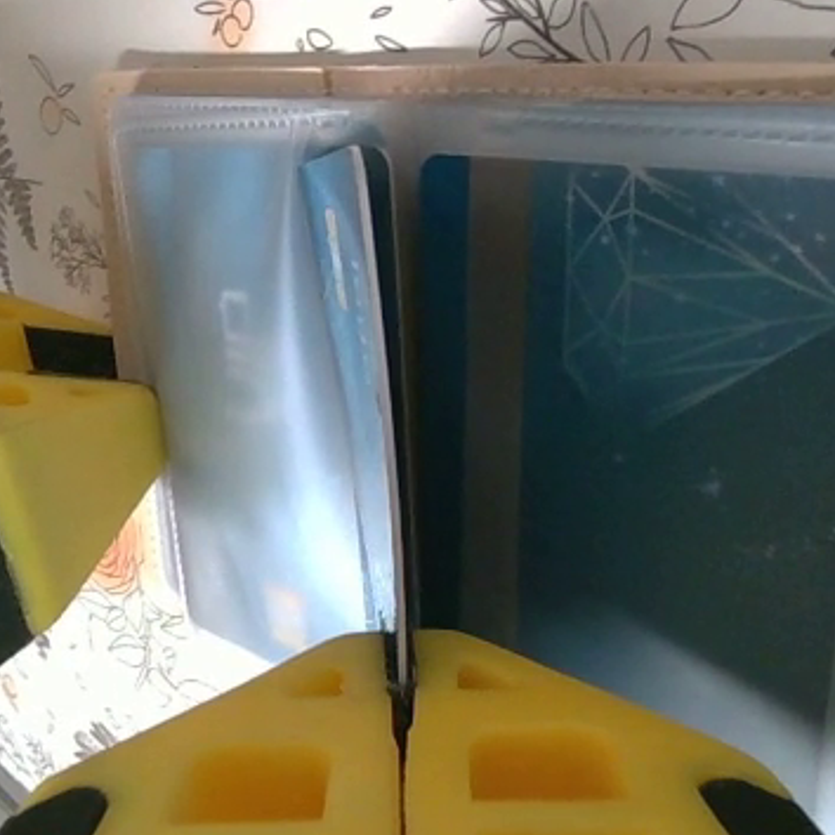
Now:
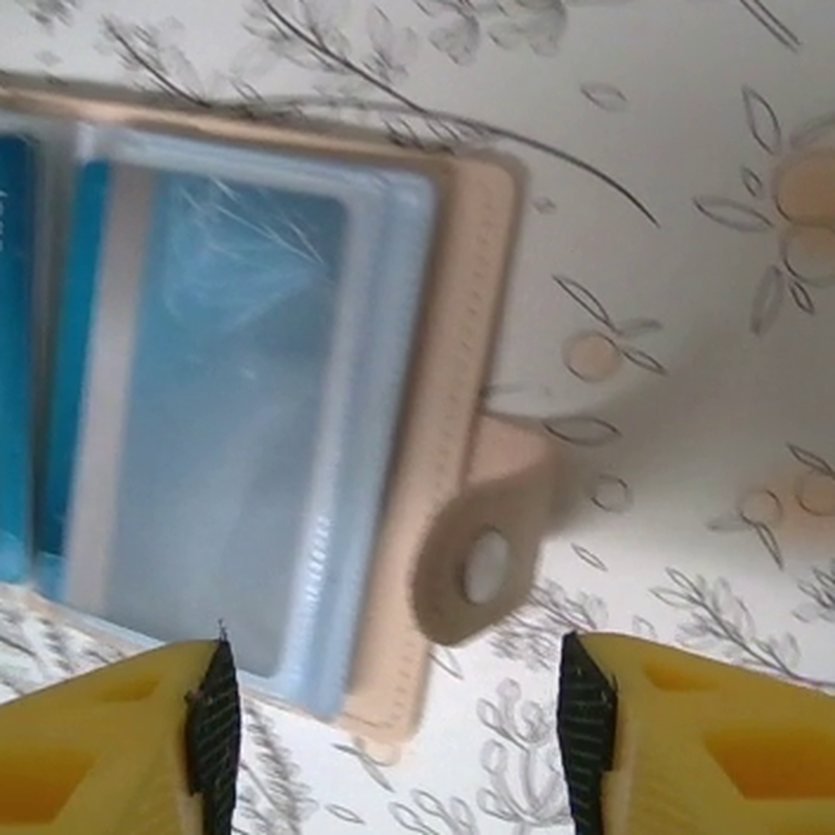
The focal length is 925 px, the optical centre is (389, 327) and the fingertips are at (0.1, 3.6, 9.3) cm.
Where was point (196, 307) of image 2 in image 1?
[614, 379]
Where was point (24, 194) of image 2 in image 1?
[356, 225]
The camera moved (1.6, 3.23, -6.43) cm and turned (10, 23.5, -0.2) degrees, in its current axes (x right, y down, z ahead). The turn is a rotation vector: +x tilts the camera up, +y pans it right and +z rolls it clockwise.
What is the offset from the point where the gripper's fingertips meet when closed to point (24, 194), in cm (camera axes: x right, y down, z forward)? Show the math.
In image 1: (356, 225)
Lens distortion: small
Without the rotation = (356, 225) rotated by (-10, -23.5, 0.2) degrees = (-53, 386)
Shift in y = 386 - 194 = 192 px
Pixels from centre = 386 - 327 = 59 px
Depth = (focal length * move down - pixels from centre * move ahead) / shift = (925 * 3.23 - 59 * (-6.43)) / 192 = (2987.75 - (-379.37)) / 192 = 3367.12 / 192 = 17.5 cm
Right of the camera = (x - centre x) * depth / focal length = (24 - 389) * 17.5 / 925 = -6.9 cm
Down from the camera = (y - centre y) * depth / focal length = (194 - 327) * 17.5 / 925 = -2.5 cm
From the fingertips = (right, down, depth) - fingertips = (-6.9, -2.5, 17.5) - (0.1, 3.6, 9.3) = (-7.0, -6.1, 8.2) cm
Would the fingertips close on that exact spot? no
